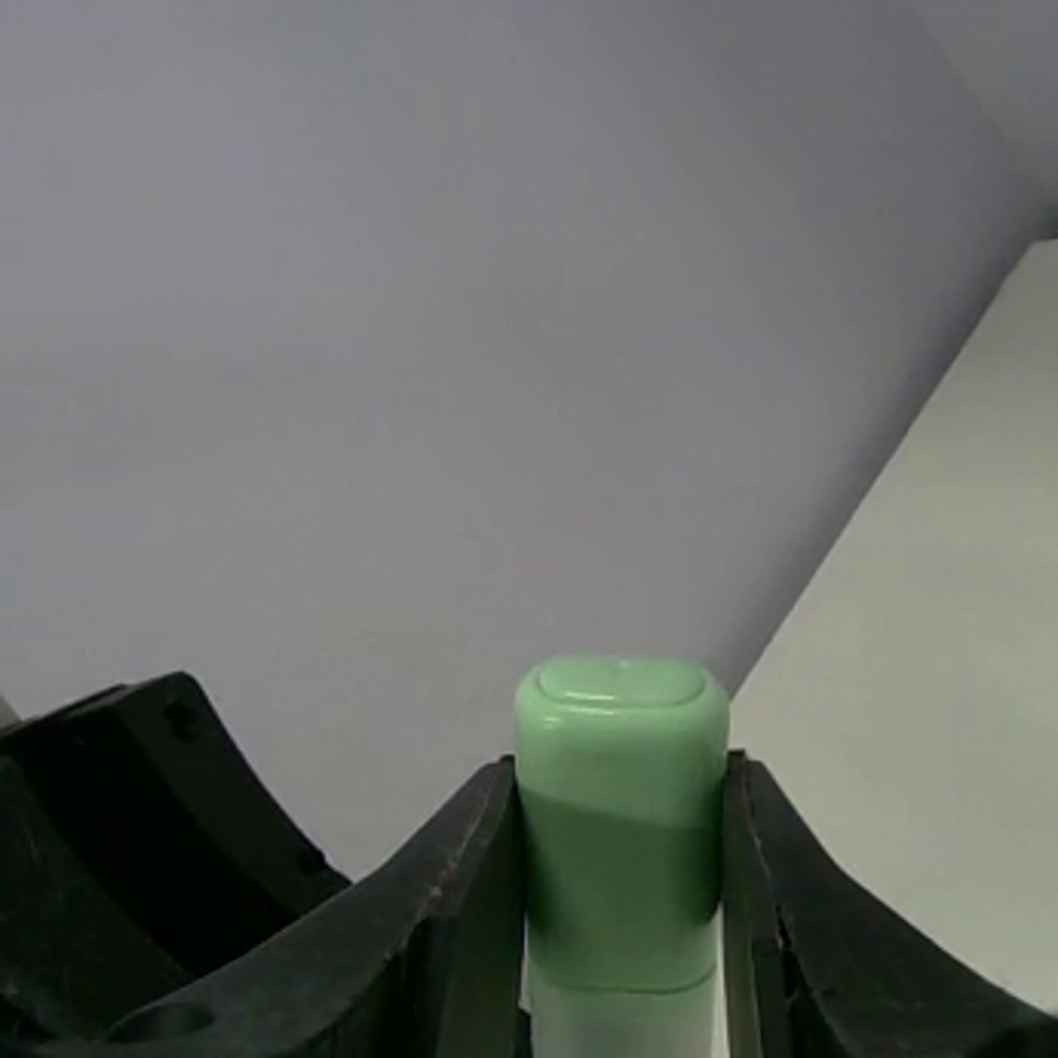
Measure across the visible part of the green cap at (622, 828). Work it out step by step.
Actual size ≈ 3.9 cm
Opposite edges: (622, 660), (622, 989)
Apparent size = 989 − 660 = 329 px
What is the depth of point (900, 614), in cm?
62.0
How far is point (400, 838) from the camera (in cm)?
64.0
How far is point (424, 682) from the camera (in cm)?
63.3
